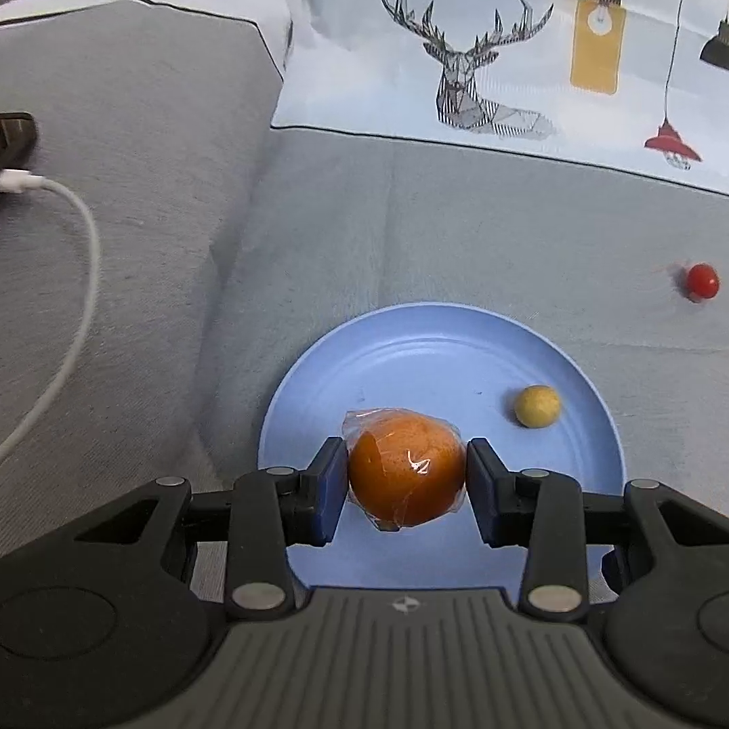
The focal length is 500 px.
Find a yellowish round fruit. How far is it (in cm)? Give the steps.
Pixel: (539, 405)
Edges: (514, 406), (561, 406)
Span in pixels = 561 − 514 = 47 px
Physical span ≈ 2.8 cm
Depth = focal length × physical span ÷ span in pixels = 500 × 2.8 ÷ 47 = 29.8 cm
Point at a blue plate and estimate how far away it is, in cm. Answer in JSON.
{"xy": [449, 362], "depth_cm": 30.8}
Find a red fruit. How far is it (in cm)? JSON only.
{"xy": [701, 280], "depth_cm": 37.1}
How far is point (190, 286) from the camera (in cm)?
21.5
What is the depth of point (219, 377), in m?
0.288
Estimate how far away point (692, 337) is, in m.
0.357
